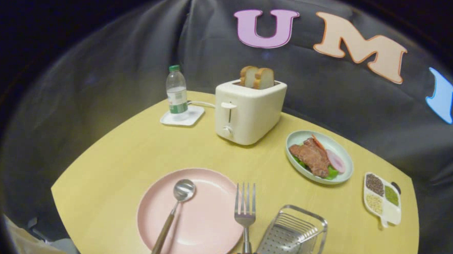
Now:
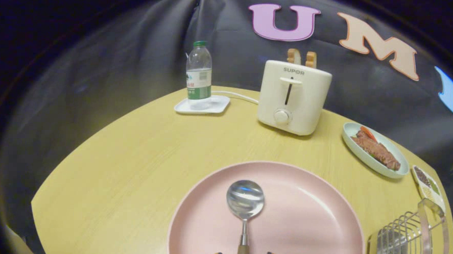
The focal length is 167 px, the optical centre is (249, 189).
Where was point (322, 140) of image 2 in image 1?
[265, 148]
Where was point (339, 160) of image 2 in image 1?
[271, 166]
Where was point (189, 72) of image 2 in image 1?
[168, 92]
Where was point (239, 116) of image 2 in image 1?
[205, 127]
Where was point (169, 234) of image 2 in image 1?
[139, 208]
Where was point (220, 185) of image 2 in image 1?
[170, 182]
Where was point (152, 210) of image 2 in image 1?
[135, 195]
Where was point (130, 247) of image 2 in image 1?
[121, 215]
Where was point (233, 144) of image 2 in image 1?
[191, 153]
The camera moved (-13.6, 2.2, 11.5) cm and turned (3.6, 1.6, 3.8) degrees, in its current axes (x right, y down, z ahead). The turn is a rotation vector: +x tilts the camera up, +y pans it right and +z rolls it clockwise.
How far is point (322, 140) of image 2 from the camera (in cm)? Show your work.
Match in image 1: (265, 148)
Lens distortion: too large to triangulate
Estimated depth ≈ 32.4 cm
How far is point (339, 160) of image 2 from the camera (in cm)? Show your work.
Match in image 1: (271, 166)
Lens distortion: too large to triangulate
Estimated depth ≈ 28.5 cm
